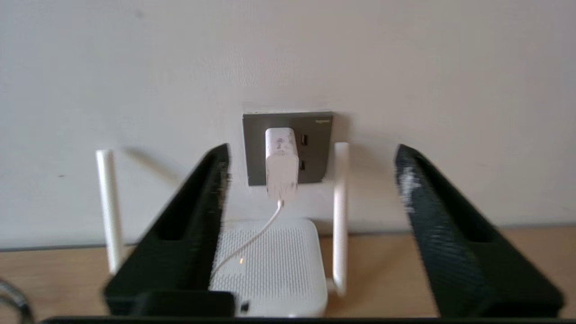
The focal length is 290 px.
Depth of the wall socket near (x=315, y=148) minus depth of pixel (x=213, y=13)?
4.9cm.
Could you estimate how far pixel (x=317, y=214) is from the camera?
39.5cm.
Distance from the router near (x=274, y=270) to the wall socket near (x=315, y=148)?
15.8cm.
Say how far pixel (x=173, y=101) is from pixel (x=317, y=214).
22.7cm.
